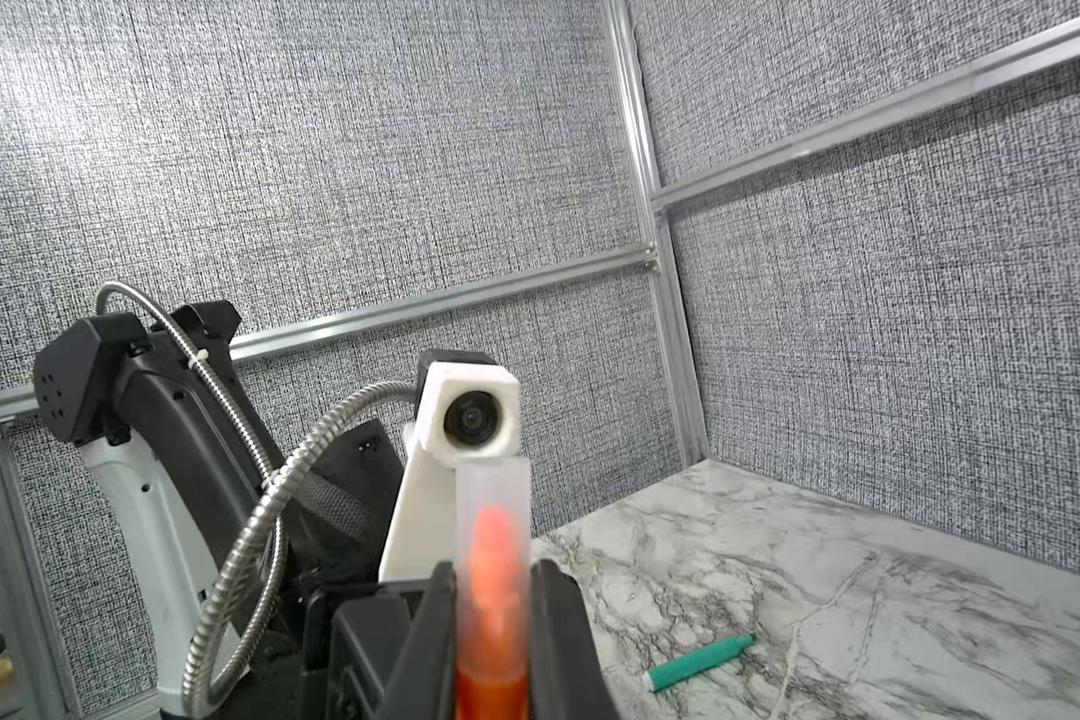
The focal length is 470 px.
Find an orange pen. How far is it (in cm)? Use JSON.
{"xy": [487, 708], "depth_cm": 8.0}
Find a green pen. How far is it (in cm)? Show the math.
Location: (725, 649)
Endpoints: (645, 684), (752, 637)
Size in pixels = √((752 − 645)² + (684 − 637)²) = 117 px
Physical size ≈ 11.8 cm
Depth = focal length × physical size / size in pixels = 470 × 11.8 / 117 = 47.4 cm
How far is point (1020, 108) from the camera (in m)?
0.463
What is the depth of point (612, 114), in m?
0.898
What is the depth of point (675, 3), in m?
0.787
